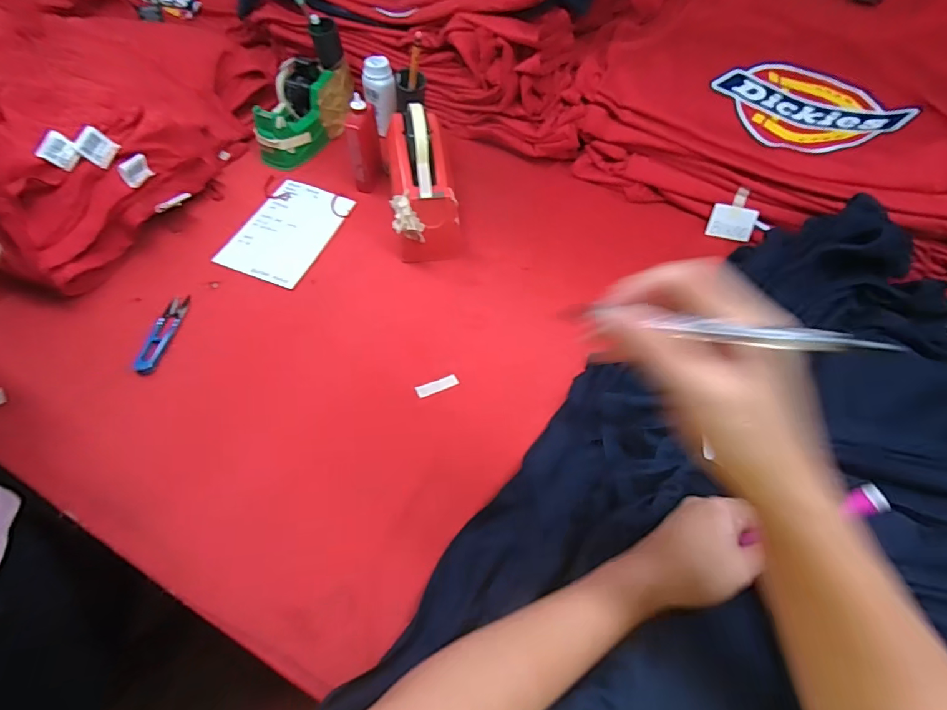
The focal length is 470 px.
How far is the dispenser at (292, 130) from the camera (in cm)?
67.7
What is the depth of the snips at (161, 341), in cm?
51.5
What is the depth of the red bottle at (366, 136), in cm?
61.8
